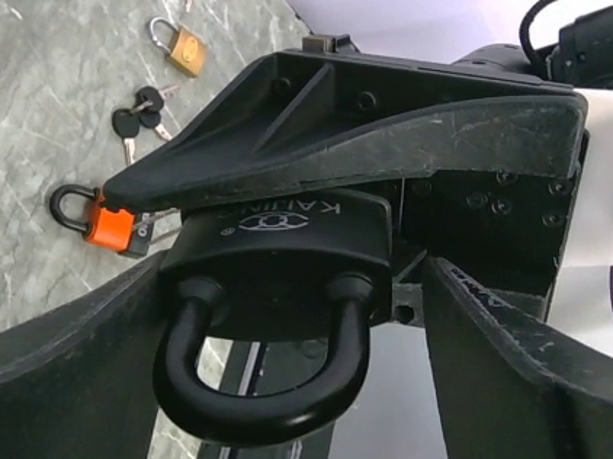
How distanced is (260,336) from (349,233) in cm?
3.2

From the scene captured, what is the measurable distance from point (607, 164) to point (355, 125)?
0.075 m

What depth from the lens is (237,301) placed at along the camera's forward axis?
0.131m

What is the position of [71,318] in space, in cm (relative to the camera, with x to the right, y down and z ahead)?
(-4.0, 1.5, 9.8)

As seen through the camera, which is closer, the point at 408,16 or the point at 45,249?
the point at 45,249

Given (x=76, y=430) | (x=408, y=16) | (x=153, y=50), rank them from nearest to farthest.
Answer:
(x=76, y=430)
(x=153, y=50)
(x=408, y=16)

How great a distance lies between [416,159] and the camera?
5.81 inches

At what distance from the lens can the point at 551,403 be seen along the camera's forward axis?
64 millimetres

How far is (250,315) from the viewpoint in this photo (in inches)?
5.20

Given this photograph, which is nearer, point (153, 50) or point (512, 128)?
point (512, 128)

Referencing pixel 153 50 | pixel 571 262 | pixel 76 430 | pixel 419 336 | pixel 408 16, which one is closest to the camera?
pixel 76 430

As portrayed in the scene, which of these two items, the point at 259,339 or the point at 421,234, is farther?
the point at 421,234

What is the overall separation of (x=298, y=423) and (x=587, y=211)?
0.119 metres

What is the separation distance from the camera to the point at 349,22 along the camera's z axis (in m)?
0.706

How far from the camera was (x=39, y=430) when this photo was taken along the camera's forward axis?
0.261 ft

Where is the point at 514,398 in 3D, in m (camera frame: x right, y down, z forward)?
(0.028, 0.023, 0.077)

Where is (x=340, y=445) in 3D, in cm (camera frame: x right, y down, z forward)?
(3.5, 21.6, 58.1)

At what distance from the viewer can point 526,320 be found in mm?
98

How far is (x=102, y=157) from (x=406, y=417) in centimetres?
46.6

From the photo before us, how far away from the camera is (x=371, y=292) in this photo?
12.6 centimetres

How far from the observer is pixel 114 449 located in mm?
106

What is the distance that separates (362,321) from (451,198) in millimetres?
72

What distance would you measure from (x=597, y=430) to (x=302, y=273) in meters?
0.079
